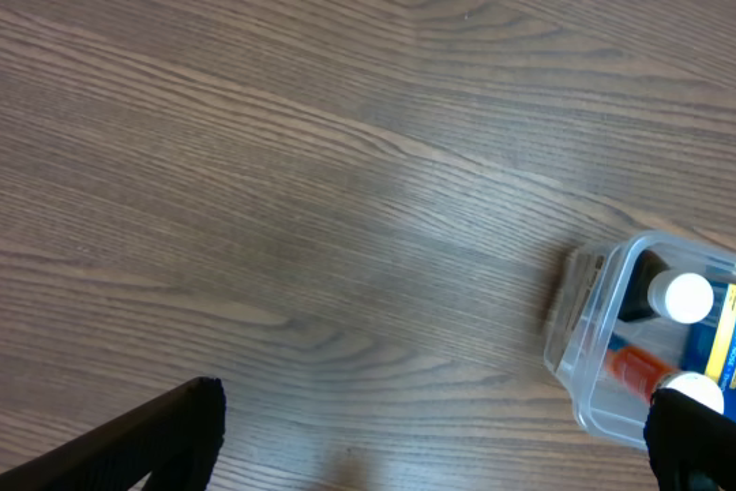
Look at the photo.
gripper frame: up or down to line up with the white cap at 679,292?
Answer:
In the tool frame, pointing straight at the white cap at 679,292 requires the gripper to move down.
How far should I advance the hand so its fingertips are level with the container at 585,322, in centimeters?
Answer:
I'd say 16 centimeters.
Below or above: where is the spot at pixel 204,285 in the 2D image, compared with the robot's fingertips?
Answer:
The spot at pixel 204,285 appears above the robot's fingertips in the 2D image.
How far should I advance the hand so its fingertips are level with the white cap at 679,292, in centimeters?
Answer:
I'd say 15 centimeters.
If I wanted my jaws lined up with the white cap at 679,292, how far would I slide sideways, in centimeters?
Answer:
Roughly 14 centimeters to the right for the white cap at 679,292.
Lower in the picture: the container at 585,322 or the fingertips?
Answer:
In the picture, the fingertips appear lower than the container at 585,322.
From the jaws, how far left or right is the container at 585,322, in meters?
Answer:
Roughly 0.10 meters to the right.
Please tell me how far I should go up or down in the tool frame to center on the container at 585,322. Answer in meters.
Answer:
For the arm to point straight at the container at 585,322, its up/down shift in the gripper's frame is 0.10 meters down.
